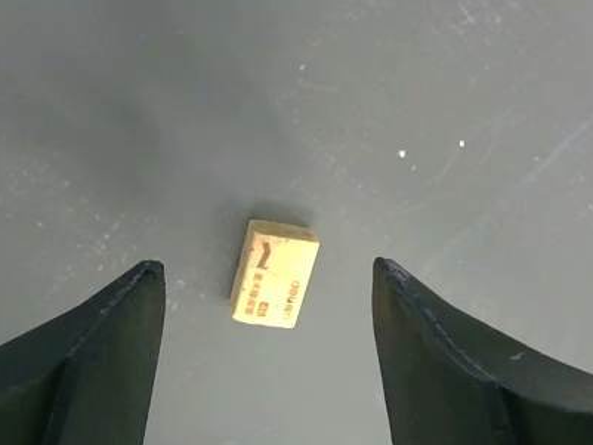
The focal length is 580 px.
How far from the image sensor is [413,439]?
0.111 metres

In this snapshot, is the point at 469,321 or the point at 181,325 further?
the point at 181,325

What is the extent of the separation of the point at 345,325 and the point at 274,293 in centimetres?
4.0

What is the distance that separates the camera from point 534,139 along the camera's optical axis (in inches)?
8.02

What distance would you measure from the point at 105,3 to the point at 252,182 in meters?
0.069

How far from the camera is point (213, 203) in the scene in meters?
0.186

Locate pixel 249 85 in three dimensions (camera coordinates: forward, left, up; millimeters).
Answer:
(173, 14, 42)

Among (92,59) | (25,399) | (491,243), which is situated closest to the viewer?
(25,399)

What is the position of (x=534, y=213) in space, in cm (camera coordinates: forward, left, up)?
(21.6, -8.7, 0.3)

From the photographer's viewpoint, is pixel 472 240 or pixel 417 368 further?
pixel 472 240

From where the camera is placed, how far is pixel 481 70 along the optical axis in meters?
0.189

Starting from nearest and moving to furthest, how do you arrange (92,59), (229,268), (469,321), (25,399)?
(25,399) → (469,321) → (92,59) → (229,268)

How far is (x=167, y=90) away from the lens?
6.63 inches

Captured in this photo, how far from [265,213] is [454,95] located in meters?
0.073

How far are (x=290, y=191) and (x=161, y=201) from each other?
0.137ft

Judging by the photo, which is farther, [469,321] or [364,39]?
[364,39]

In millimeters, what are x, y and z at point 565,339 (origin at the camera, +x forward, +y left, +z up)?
(245, -110, -48)

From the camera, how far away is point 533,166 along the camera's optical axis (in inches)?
8.19

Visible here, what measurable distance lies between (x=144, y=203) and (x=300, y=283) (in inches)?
2.24

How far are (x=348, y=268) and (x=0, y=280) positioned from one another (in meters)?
0.116

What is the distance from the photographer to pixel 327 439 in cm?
23.8

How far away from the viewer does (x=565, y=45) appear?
0.630 ft

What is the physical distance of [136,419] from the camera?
121 mm
